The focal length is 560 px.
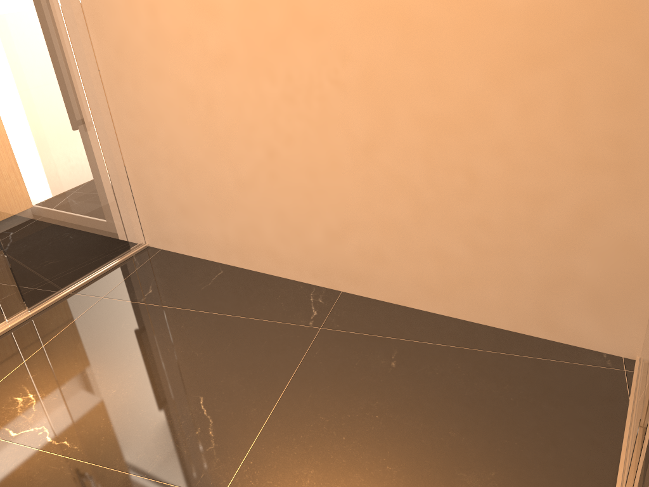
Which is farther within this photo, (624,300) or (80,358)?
(80,358)

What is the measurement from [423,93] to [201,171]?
142 centimetres

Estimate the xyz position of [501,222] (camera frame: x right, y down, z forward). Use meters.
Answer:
(0.75, -0.09, 2.38)

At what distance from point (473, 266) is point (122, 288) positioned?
6.56 ft

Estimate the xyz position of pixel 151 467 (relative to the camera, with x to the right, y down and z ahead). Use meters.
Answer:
(-0.64, 0.83, 2.08)

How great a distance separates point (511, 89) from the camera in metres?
2.12

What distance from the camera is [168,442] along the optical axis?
2186 mm

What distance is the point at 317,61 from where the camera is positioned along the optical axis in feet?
8.15

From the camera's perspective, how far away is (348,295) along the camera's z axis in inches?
118

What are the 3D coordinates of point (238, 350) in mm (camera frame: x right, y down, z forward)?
(-405, 507, 2654)

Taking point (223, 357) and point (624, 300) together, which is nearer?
point (624, 300)

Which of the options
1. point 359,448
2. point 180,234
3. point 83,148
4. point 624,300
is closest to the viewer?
point 359,448

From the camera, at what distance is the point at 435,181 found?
8.06 ft

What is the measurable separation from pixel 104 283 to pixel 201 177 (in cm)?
88

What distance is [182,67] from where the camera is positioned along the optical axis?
290 cm

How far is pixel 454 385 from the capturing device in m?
2.31

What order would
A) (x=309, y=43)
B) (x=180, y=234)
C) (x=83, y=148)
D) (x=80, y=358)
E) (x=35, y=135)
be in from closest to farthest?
(x=309, y=43) < (x=80, y=358) < (x=35, y=135) < (x=83, y=148) < (x=180, y=234)

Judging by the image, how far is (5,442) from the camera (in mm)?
2268

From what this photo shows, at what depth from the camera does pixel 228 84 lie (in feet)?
9.18

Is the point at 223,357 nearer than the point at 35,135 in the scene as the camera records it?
Yes

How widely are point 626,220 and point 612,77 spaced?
0.54 metres

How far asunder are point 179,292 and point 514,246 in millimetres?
1836

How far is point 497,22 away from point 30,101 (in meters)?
2.31
